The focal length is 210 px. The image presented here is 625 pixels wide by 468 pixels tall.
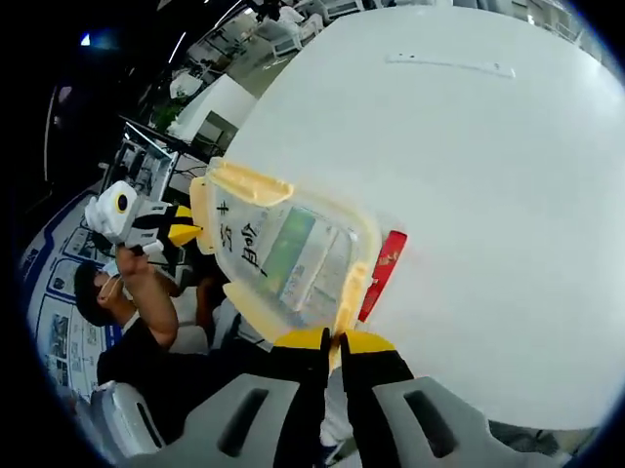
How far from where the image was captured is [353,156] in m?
0.246

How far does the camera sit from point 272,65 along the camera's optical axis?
222.2cm

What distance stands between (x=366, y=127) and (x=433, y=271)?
0.200 metres

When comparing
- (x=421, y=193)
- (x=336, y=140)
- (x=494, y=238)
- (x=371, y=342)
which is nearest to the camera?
(x=371, y=342)

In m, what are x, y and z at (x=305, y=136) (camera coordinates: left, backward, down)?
(0.044, -0.302, -0.165)

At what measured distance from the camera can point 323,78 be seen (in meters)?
0.332

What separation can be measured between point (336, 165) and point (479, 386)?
0.301m

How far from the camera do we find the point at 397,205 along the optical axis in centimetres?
20.4

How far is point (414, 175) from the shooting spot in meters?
0.202

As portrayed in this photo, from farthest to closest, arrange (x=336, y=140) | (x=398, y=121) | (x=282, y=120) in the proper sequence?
1. (x=282, y=120)
2. (x=336, y=140)
3. (x=398, y=121)

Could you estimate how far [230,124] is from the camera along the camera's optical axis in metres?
1.427

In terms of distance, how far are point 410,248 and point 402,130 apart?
0.147 metres

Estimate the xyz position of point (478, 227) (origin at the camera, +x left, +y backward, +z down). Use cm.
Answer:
(-13.5, -15.9, -1.0)

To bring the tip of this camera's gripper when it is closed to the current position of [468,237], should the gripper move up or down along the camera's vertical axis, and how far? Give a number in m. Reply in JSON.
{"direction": "up", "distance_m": 0.056}

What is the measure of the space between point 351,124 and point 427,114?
10.8 cm

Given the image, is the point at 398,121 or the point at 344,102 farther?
the point at 344,102

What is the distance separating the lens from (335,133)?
0.890 feet

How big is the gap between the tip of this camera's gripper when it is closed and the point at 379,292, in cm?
6.9

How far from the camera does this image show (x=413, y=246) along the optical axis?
187mm

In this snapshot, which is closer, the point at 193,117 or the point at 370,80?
the point at 370,80

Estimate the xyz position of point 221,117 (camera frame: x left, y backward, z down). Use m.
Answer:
(0.928, -1.320, -1.006)

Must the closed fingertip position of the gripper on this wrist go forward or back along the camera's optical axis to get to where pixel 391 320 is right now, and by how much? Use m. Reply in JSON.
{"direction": "forward", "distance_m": 0.052}

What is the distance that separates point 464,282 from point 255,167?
0.367m

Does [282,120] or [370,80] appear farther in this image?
[282,120]

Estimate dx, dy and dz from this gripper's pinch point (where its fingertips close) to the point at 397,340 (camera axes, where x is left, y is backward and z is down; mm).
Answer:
(-50, -44, 41)

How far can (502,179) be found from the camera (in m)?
0.152

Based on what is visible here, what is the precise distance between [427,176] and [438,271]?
0.098m
